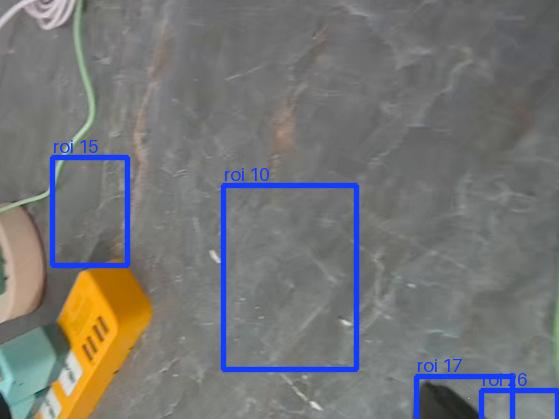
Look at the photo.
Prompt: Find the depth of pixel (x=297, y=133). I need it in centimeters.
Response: 21.9cm

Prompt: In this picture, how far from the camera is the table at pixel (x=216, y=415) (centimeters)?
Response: 28.1cm

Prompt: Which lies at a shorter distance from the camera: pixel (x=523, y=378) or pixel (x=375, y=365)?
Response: pixel (x=523, y=378)

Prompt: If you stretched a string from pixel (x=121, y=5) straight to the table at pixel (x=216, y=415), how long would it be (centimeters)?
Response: 25.6cm

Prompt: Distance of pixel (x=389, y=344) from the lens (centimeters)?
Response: 21.4cm

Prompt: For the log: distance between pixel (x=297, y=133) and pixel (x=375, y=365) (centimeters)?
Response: 10.8cm

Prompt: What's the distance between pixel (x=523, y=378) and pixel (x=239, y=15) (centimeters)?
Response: 19.5cm

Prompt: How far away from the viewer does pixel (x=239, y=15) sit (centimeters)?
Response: 22.4cm

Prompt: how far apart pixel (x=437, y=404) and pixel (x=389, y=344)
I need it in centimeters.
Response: 12.0cm

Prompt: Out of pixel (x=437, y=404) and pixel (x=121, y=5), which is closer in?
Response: pixel (x=437, y=404)

